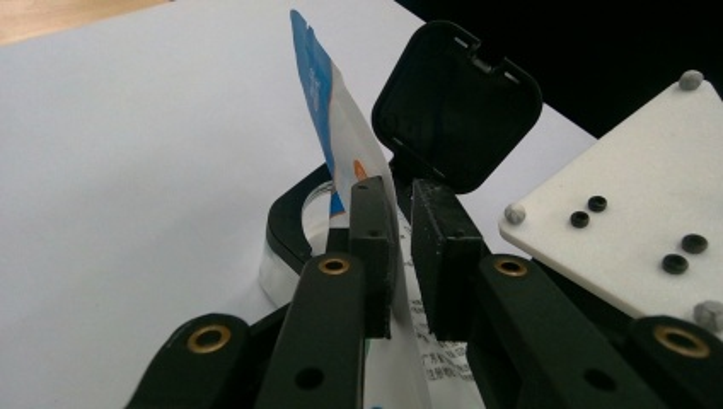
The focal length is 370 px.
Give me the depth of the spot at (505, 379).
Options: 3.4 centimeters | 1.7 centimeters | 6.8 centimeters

6.8 centimeters

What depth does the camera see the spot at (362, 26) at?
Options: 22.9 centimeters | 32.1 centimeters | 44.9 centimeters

44.9 centimeters

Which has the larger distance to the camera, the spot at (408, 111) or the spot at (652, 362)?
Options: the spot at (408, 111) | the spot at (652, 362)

the spot at (408, 111)

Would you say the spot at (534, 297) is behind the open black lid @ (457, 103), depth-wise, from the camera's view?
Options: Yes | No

No

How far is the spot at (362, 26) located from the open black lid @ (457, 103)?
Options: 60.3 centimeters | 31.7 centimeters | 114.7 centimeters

31.7 centimeters

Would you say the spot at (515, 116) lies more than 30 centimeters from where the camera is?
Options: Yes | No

No

